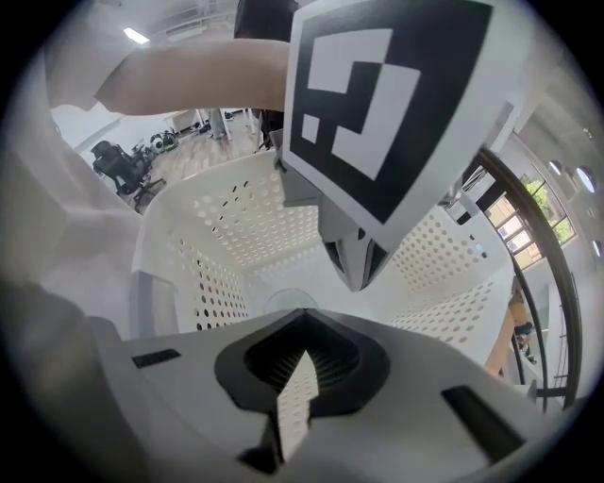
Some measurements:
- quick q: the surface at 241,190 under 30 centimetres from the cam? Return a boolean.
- True
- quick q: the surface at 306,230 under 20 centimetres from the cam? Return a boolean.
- False
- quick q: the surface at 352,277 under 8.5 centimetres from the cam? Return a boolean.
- False
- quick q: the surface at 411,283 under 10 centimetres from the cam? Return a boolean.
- False
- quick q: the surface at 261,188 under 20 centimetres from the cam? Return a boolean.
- True
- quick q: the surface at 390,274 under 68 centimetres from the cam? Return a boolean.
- True
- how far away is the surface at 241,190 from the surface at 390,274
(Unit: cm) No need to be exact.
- Straight-line distance, the surface at 390,274 to the surface at 241,190: 32 centimetres.
